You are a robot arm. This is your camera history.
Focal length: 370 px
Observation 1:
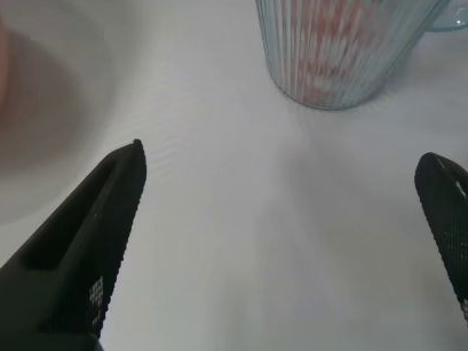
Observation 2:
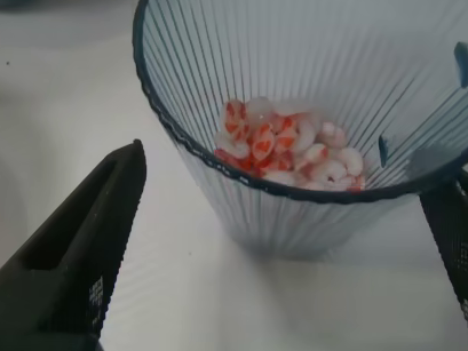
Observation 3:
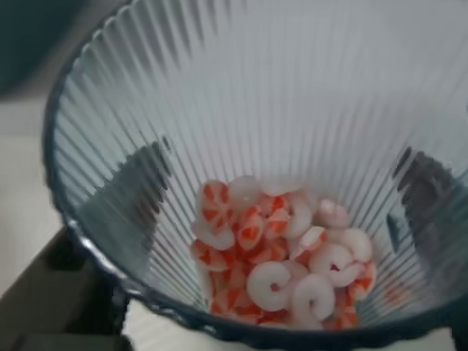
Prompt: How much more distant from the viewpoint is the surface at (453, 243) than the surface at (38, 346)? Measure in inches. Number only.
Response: 1.4

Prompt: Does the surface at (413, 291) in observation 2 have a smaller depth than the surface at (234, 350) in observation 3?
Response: No.

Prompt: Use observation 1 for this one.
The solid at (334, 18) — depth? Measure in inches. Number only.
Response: 4.7

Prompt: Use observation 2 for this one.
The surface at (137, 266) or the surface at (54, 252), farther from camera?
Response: surface at (137, 266)

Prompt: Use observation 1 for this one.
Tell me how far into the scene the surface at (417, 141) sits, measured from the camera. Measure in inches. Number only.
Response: 7.8

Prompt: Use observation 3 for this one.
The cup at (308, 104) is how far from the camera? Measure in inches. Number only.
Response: 5.6

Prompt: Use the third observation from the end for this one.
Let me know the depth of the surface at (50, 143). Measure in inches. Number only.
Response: 8.6

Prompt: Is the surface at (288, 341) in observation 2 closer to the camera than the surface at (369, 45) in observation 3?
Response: No.

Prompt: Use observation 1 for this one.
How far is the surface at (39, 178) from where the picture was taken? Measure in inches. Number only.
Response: 8.4

